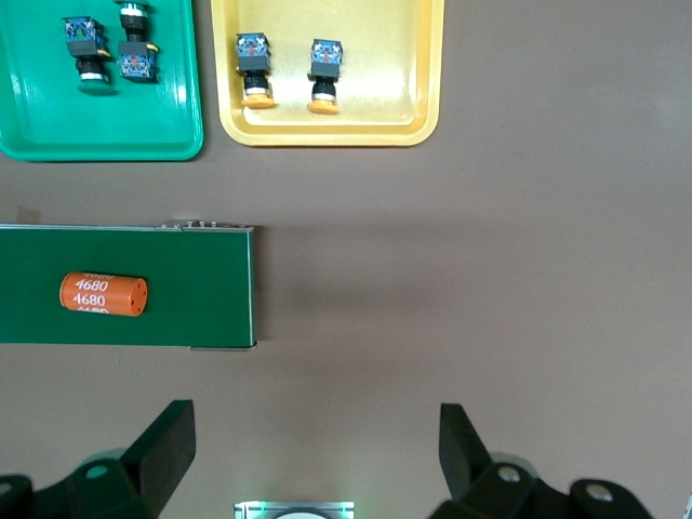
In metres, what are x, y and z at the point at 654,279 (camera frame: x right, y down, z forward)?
(0.444, 0.026, 0.601)

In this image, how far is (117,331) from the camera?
52.5cm

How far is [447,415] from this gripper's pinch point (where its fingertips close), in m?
0.05

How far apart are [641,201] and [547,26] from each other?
26.8cm

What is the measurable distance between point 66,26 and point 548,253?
0.67 m

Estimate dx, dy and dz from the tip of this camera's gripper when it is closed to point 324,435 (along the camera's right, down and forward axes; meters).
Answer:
(-0.027, 0.213, 0.490)

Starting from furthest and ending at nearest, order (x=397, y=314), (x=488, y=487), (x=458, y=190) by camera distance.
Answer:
(x=397, y=314), (x=458, y=190), (x=488, y=487)

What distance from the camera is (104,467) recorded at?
0.11 metres

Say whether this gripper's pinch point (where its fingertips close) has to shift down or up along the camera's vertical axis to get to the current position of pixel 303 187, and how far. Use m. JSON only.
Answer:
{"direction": "up", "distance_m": 0.157}

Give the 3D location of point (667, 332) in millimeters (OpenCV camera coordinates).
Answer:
(480, 107, 624)

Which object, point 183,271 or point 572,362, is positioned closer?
point 183,271

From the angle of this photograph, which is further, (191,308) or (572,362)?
(572,362)

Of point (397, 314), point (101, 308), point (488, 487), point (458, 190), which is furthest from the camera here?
point (397, 314)

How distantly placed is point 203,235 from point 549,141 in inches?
18.02

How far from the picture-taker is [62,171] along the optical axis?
1.771 ft

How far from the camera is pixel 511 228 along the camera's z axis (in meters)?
0.58

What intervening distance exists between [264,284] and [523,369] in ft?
1.34

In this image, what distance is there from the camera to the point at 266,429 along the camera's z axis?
2.128 ft

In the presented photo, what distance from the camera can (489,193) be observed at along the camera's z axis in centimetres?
56.3

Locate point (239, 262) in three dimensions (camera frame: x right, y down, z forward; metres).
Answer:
(-0.133, 0.001, 0.509)

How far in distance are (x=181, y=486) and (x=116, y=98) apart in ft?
1.93

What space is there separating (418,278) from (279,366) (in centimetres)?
24.2

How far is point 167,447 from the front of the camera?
127 mm

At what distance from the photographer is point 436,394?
0.64 meters

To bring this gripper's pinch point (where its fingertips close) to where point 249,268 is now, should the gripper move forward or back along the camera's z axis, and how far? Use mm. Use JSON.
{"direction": "forward", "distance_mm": 350}

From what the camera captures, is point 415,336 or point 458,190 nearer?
point 458,190

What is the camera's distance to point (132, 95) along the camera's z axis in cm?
51.8
